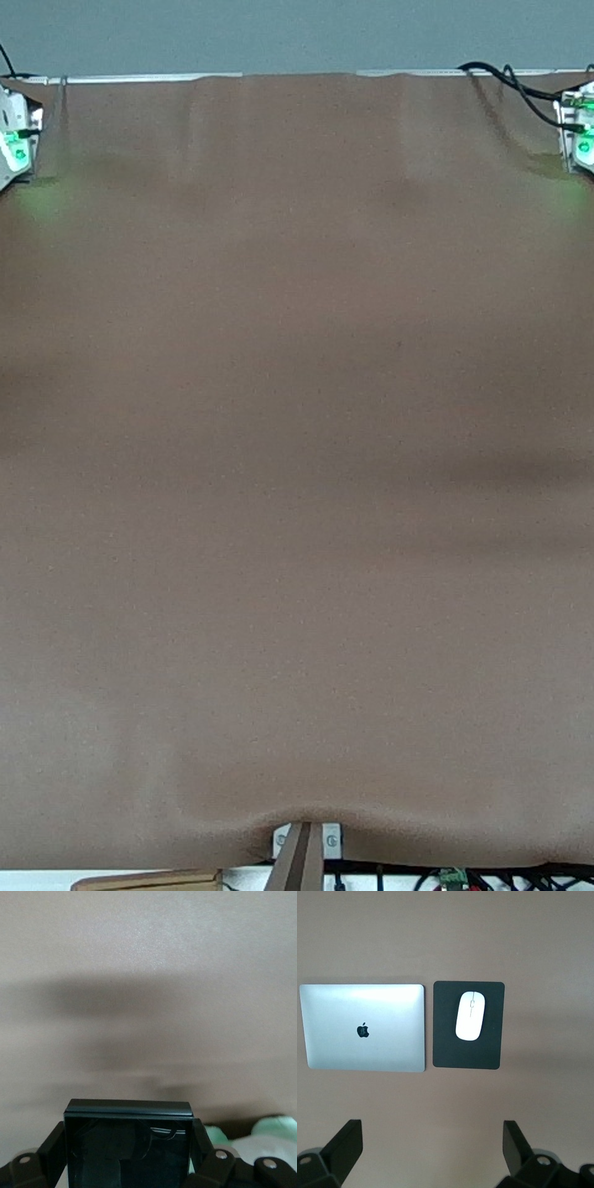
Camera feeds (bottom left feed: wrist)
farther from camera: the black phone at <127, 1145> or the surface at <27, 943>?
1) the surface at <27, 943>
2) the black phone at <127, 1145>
1) the surface at <27, 943>
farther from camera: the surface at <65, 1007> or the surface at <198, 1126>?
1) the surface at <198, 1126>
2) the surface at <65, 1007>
2) the surface at <65, 1007>
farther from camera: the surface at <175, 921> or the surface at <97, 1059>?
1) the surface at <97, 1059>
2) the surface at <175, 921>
1) the surface at <97, 1059>
